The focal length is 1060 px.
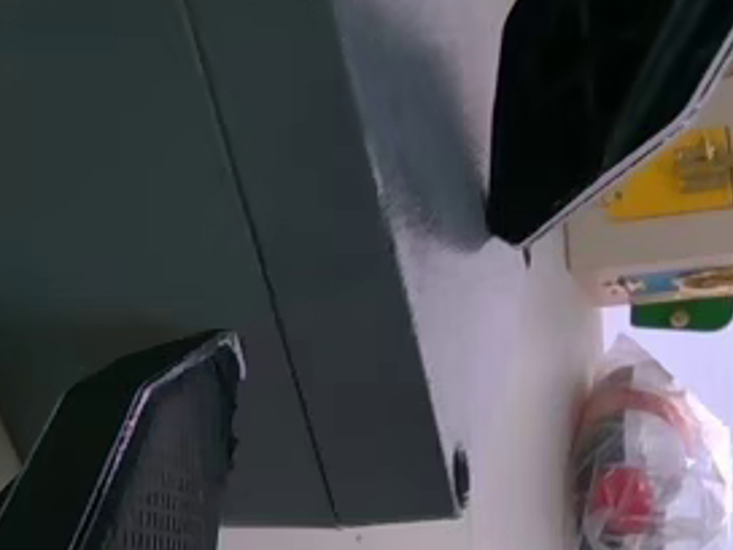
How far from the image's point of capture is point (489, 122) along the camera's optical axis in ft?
0.529

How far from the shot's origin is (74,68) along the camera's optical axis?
0.350 ft

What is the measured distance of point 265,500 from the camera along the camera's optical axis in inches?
4.68

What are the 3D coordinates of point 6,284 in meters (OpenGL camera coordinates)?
(-0.041, -0.001, -0.121)

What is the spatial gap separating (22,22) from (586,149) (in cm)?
6.8

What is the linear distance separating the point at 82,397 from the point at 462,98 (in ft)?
0.265

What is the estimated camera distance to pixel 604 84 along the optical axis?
0.426 ft

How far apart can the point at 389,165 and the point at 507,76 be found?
3.6 centimetres

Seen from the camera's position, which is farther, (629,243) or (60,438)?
(629,243)

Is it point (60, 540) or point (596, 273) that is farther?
point (596, 273)

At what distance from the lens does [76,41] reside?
0.345 ft

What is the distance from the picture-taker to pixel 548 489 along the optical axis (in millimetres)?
509

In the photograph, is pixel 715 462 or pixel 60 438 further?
pixel 715 462

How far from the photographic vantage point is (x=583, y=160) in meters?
0.133

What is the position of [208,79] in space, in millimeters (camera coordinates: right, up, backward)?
(-15, 19, -104)

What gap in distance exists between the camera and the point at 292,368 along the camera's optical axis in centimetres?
11.5

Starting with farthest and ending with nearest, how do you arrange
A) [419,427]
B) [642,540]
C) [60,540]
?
[642,540] → [419,427] → [60,540]

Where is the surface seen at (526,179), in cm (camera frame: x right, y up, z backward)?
(2.1, 1.2, -13.8)

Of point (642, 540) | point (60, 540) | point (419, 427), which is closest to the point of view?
point (60, 540)

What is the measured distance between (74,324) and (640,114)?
0.237 ft

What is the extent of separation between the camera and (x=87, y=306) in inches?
4.72

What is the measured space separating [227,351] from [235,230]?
14 millimetres
